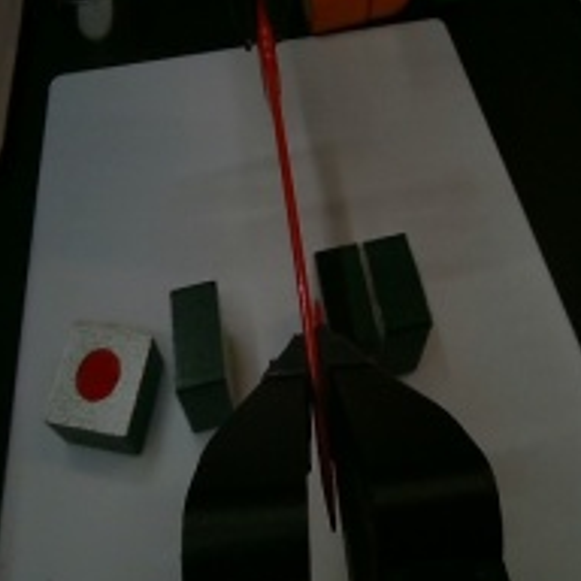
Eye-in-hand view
Query: Please report how much more distance separates the camera from pixel (325, 449) than from pixel (376, 431). Answer in centimetres. Roughly is fine. Tell me briefly.
Result: About 3 cm.
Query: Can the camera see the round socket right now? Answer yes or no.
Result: No
Query: Where in the image can you see a dark block?
Result: (198, 349)
Query: pixel (65, 4) further than 41 cm from cam
Answer yes or no.
Result: No
